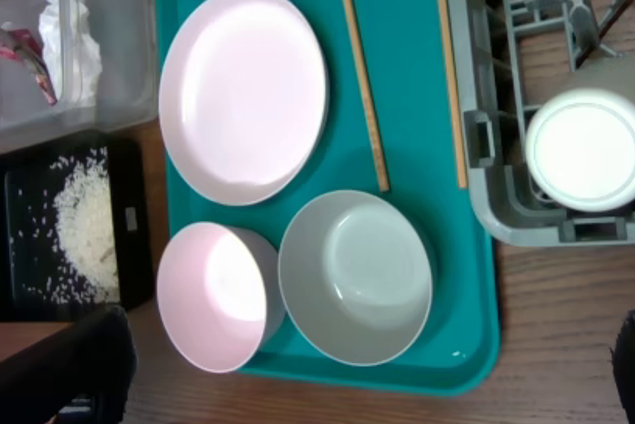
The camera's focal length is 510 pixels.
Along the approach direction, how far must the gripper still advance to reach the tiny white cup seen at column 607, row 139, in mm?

131 mm in the pointing direction.

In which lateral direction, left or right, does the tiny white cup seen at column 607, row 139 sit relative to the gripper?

Right.

